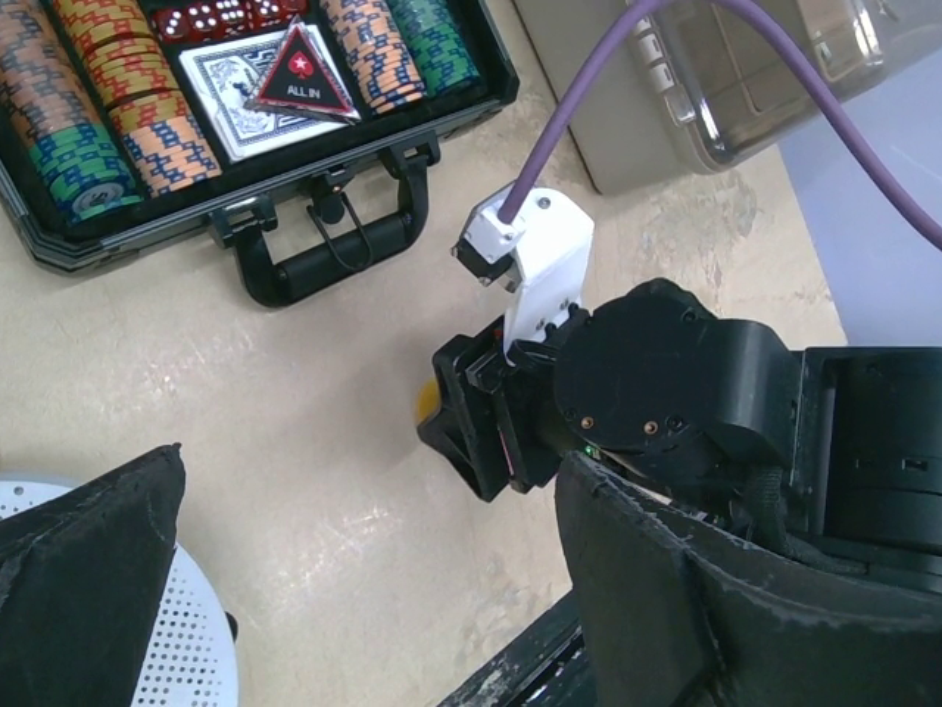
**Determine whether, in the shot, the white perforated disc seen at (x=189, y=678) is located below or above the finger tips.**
The white perforated disc seen at (x=189, y=678) appears below the finger tips in the shot.

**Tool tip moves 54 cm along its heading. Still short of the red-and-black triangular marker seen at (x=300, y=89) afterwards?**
no

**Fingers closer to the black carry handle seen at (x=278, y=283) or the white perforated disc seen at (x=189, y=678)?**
Looks like the white perforated disc.

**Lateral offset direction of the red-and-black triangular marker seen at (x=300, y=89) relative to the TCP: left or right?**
The red-and-black triangular marker seen at (x=300, y=89)? left.

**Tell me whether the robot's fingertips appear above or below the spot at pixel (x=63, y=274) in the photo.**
In the photo, the robot's fingertips are below the spot at pixel (x=63, y=274).

